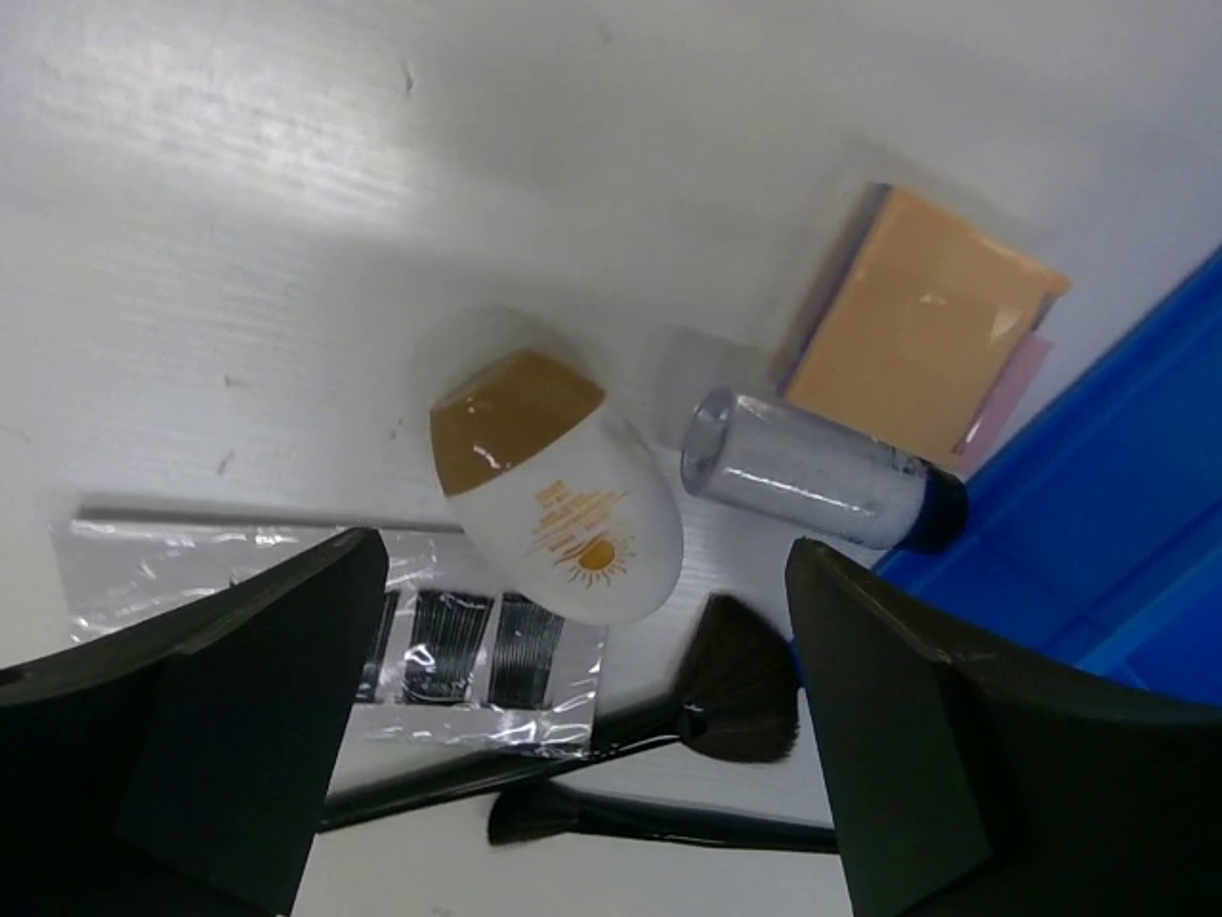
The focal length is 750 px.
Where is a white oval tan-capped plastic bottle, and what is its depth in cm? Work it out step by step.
Pixel: (554, 486)
Opposite edges: (479, 550), (641, 442)
Span in the image = √((641 − 479)² + (550 − 442)²) = 195 px
Real span ≈ 5.9 cm
Distance = focal length × real span / span in the image = 750 × 5.9 / 195 = 22.7 cm
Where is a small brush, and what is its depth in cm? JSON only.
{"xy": [541, 810], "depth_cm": 29.0}
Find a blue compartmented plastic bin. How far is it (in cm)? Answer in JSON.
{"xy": [1089, 554], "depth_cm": 21.8}
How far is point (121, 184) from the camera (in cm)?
18.9
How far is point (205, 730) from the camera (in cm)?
8.6
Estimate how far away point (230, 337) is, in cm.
20.8
